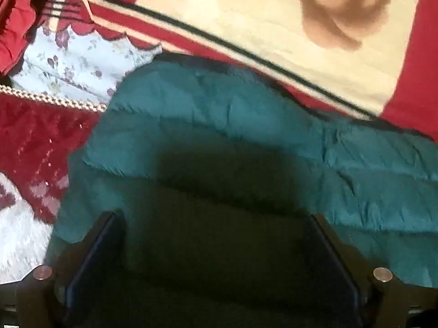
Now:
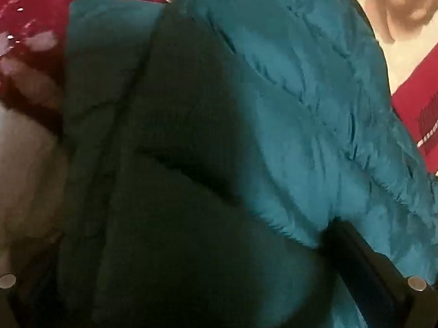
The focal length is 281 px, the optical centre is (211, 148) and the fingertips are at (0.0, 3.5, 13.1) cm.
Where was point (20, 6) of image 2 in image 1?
[49, 162]
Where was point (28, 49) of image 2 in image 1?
[58, 188]
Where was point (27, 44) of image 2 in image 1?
[57, 185]
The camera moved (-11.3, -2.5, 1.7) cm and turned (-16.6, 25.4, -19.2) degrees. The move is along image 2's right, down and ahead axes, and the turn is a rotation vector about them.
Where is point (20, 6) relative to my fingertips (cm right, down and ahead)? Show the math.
Match in image 1: (49, 162)
Lens distortion: large, but it mostly cancels out here
Corrected for the turn = (49, 162) rotated by (16.6, -25.4, 19.2) degrees = (-194, -57)
Disparity in x = -194 - 20 = -214 px
Pixels from centre = -194 - 211 = -405 px
Depth = (focal length * move right - pixels from centre * move ahead) / disparity = (281 * (-11.3) - (-405) * 1.7) / (-214) = (-3175.3 - (-688.5)) / (-214) = -2486.8 / (-214) = 11.6 cm
Right of the camera ≈ -10.8 cm
Down from the camera ≈ -8.0 cm
Offset = (right, down, depth) - fingertips = (-10.8, -8.0, 11.6) - (0.0, 3.5, 13.1) = (-10.8, -11.5, -1.5) cm
Between the fingers? no
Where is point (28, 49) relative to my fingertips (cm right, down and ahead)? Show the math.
Match in image 1: (58, 188)
Lens distortion: large, but it mostly cancels out here
Corrected for the turn = (58, 188) rotated by (16.6, -25.4, 19.2) degrees = (-177, -6)
Disparity in x = -177 - 28 = -205 px
Pixels from centre = -177 - 211 = -388 px
Depth = (focal length * move right - pixels from centre * move ahead) / disparity = (281 * (-11.3) - (-388) * 1.7) / (-205) = (-3175.3 - (-659.6)) / (-205) = -2515.7 / (-205) = 12.3 cm
Right of the camera ≈ -10.0 cm
Down from the camera ≈ -5.4 cm
Offset = (right, down, depth) - fingertips = (-10.0, -5.4, 12.3) - (0.0, 3.5, 13.1) = (-10.0, -8.9, -0.8) cm
Between the fingers? no
